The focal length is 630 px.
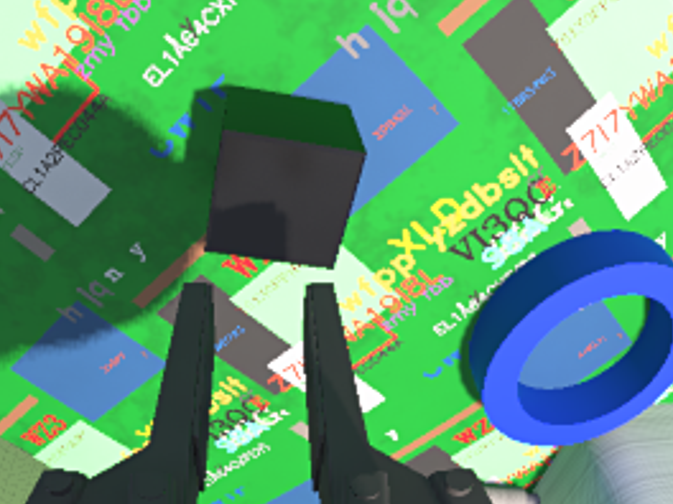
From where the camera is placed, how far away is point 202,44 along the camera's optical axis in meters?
0.19

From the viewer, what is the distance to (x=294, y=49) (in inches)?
7.53

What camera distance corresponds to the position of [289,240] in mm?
183

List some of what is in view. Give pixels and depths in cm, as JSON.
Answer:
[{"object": "cube", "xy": [284, 179], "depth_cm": 17.2}, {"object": "plug", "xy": [511, 497], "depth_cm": 32.5}]

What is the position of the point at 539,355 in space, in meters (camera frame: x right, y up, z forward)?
(0.094, -0.048, 0.280)

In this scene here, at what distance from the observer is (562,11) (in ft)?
0.63

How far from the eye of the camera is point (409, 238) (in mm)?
236

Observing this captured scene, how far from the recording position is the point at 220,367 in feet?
0.86

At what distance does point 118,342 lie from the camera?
0.822ft

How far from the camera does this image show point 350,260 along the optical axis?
23.9 centimetres

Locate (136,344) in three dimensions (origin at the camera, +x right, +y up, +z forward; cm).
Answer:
(-8.3, -4.0, 25.2)
